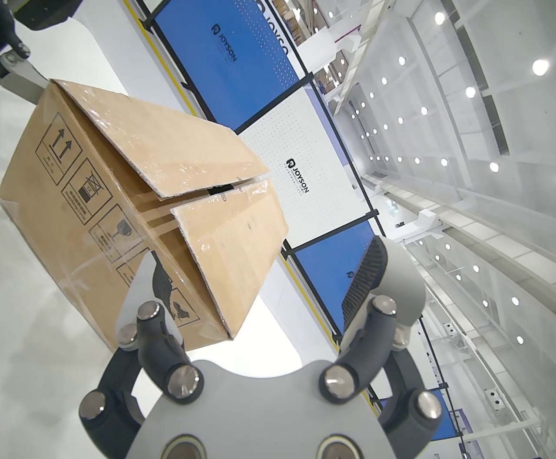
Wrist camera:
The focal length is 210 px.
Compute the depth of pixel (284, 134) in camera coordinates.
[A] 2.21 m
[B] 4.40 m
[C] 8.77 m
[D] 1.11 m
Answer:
[A] 2.21 m
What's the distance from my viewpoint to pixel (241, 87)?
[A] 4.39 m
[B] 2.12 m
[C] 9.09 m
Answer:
[B] 2.12 m
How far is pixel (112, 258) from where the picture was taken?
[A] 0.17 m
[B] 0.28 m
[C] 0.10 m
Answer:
[A] 0.17 m
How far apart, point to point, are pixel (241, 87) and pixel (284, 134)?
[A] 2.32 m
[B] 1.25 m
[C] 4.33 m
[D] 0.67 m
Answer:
[D] 0.67 m
